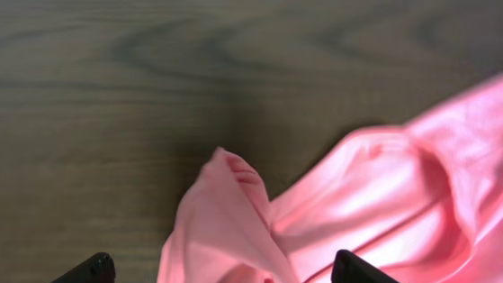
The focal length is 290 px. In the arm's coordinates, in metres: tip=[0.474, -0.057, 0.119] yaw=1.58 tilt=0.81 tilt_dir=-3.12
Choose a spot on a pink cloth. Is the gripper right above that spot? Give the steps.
Pink cloth: at (396, 201)
Spot straight below the gripper: (218, 268)
Offset right in the image ≈ 0.139 m
Offset up in the image ≈ 0.050 m
Image right, in the arm's axes = (cos(yaw), sin(yaw)) = (cos(1.58), sin(1.58)) = (-0.009, 1.000)
Image up, in the arm's axes = (-sin(yaw), cos(yaw)) = (-1.000, -0.009)
Move = offset right * image right + offset up * image up = 0.139 * (-0.009, 1.000) + 0.050 * (-1.000, -0.009) = (-0.051, 0.139) m
Target = tip + move = (0.474, -0.057) + (-0.051, 0.139) = (0.423, 0.082) m
Distance to move = sqrt((-0.051)^2 + 0.139^2) = 0.148 m
Lined up (within 0.02 m)? 0.148 >= 0.02, so no
